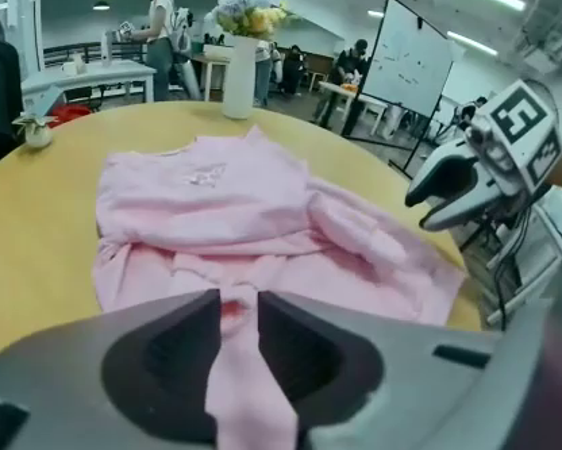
**What's nearer the camera in this picture, the surface at (x=122, y=73) or the surface at (x=376, y=289)? Answer in a sentence.**
The surface at (x=376, y=289) is closer.

**What's nearer the camera in this picture, the surface at (x=311, y=183) or the surface at (x=241, y=207)? Answer in a sentence.**
The surface at (x=241, y=207) is closer.

**What's nearer the camera in this picture, the surface at (x=377, y=277) or the surface at (x=285, y=196)? Answer in a sentence.**
The surface at (x=377, y=277) is closer.

**Find the depth of the surface at (x=289, y=241). Answer in a sentence.**
Its depth is about 24.3 cm.

**How distant is the surface at (x=289, y=241) from the surface at (x=241, y=207)? Answer in a sentence.**
That's roughly 7.0 cm.

